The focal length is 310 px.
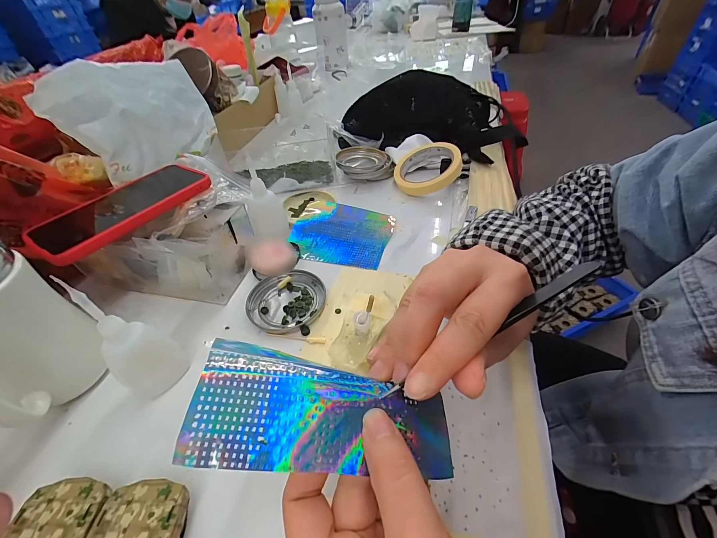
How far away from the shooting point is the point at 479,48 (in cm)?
111.5

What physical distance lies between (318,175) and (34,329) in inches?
14.76

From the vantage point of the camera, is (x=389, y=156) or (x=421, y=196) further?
(x=389, y=156)

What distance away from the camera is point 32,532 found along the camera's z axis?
181 millimetres

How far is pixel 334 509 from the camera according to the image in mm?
145

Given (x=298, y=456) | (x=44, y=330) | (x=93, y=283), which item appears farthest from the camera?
(x=93, y=283)

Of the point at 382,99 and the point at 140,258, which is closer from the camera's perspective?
the point at 140,258

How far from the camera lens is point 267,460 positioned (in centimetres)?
13.4

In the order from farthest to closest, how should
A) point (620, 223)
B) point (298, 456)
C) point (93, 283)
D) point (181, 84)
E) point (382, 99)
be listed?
1. point (382, 99)
2. point (181, 84)
3. point (93, 283)
4. point (620, 223)
5. point (298, 456)

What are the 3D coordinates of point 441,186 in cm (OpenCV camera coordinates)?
(11.5, -11.5, 43.1)

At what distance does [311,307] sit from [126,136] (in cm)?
30.8

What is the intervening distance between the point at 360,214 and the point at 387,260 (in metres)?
0.09

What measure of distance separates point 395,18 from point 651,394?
74.49 inches

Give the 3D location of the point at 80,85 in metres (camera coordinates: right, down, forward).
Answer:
(-0.295, -0.195, 0.330)

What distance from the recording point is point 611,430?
269 millimetres

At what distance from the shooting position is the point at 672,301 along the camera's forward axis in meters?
0.22

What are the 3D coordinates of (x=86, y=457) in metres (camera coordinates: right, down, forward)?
(-0.196, 0.136, 0.224)

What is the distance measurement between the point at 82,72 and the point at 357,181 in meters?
0.34

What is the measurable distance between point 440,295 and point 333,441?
85 mm

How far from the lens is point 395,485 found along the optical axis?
0.395 ft

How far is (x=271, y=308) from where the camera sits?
1.042 ft

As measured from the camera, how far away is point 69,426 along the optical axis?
0.25m

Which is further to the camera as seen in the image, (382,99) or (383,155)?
(382,99)
